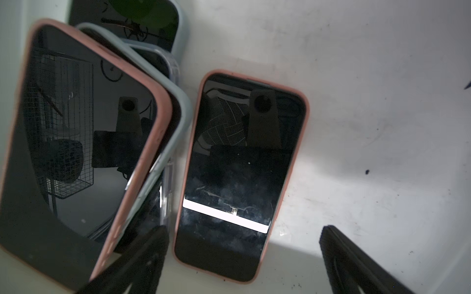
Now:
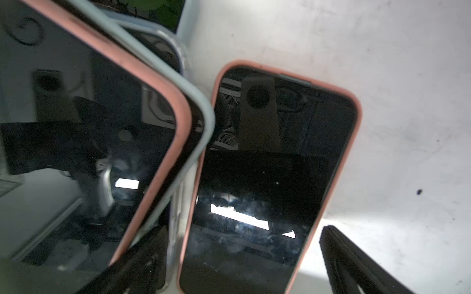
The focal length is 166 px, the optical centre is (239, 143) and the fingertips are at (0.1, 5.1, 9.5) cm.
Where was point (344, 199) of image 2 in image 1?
[306, 179]
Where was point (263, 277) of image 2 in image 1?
[242, 243]
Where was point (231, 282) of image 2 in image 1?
[216, 247]
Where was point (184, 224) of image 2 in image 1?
[177, 201]
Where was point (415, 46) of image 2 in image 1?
[350, 56]
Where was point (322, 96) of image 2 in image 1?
[281, 95]
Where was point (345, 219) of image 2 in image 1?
[309, 196]
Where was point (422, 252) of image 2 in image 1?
[375, 224]
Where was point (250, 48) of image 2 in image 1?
[227, 60]
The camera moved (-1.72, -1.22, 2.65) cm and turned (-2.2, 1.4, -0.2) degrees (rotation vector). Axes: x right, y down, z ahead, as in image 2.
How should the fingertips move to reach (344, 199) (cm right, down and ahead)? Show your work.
In image 1: (306, 179)
Lens distortion: small
Corrected for the turn = (306, 179) rotated by (2.2, -1.4, 0.2) degrees = (301, 172)
Shift in x = 301 - 344 = -43 px
Pixels from centre = 301 - 239 = 62 px
Depth = (focal length · move right - pixels from centre · move ahead) / shift = (166 · (-1.72) - 62 · 2.65) / (-43) = (-285.52 - 164.3) / (-43) = -449.82 / (-43) = 10.5 cm
Right of the camera ≈ 6.6 cm
Down from the camera ≈ 3.3 cm
Offset = (right, down, depth) - fingertips = (6.6, 3.3, 10.5) - (0.1, 5.1, 9.5) = (6.5, -1.8, 1.0) cm
Is that point where the fingertips would close? no
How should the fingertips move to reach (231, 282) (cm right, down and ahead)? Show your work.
In image 1: (216, 247)
Lens distortion: small
Corrected for the turn = (216, 247) rotated by (2.2, -1.4, 0.2) degrees = (212, 239)
Shift in y = 239 - 282 = -43 px
Pixels from centre = 239 - 143 = 96 px
Depth = (focal length · move down - pixels from centre · move ahead) / shift = (166 · (-1.22) - 96 · 2.65) / (-43) = (-202.52 - 254.4) / (-43) = -456.92 / (-43) = 10.6 cm
Right of the camera ≈ -0.6 cm
Down from the camera ≈ 8.3 cm
Offset = (right, down, depth) - fingertips = (-0.6, 8.3, 10.6) - (0.1, 5.1, 9.5) = (-0.7, 3.2, 1.1) cm
Is that point where the fingertips would close? no
